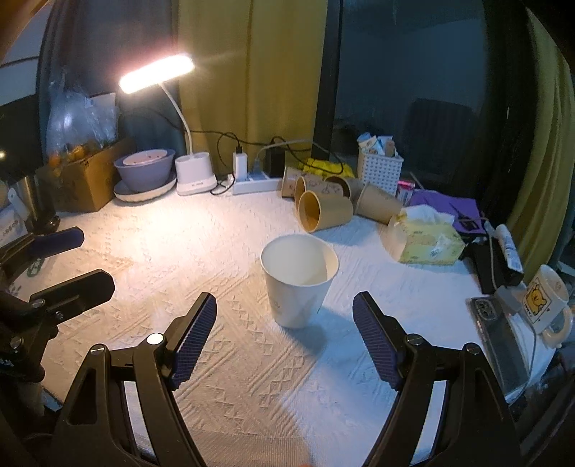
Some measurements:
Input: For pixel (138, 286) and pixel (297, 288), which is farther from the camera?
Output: Pixel (138, 286) is deeper.
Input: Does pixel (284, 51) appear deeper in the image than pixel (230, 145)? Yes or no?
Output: No.
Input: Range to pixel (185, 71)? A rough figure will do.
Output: About 29 cm.
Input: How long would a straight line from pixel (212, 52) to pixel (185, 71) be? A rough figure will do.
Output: The distance is about 14 cm.
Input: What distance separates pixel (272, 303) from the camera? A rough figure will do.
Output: Looks like 21 cm.
